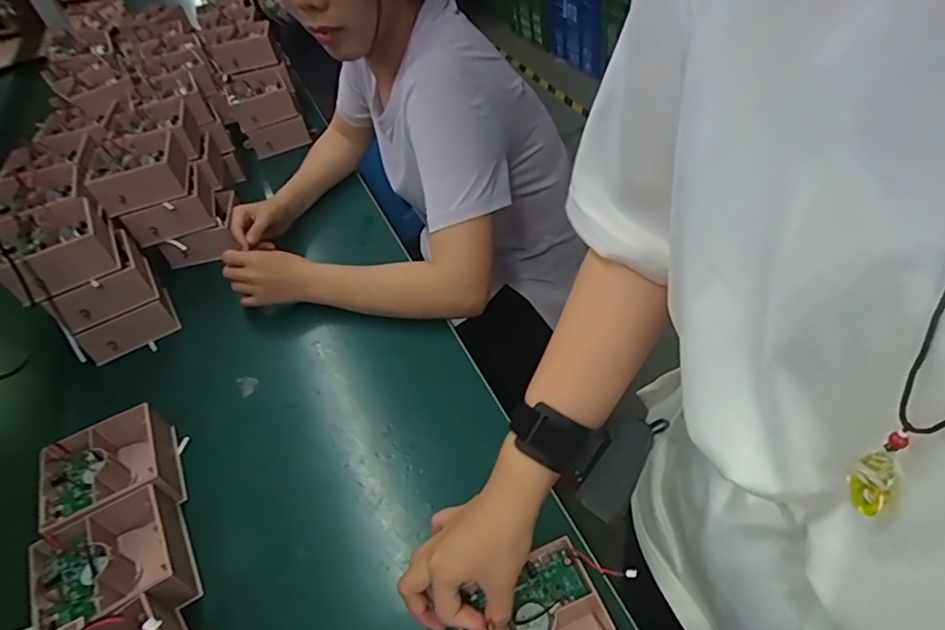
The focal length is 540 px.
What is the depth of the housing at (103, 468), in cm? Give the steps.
Endpoints: (39, 480), (179, 450)
True span ≈ 13.8 cm
Apparent span = √((179 − 39)² + (480 − 450)²) = 143 px
Depth = focal length × true span ÷ apparent span = 540 × 13.8 ÷ 143 = 52.1 cm
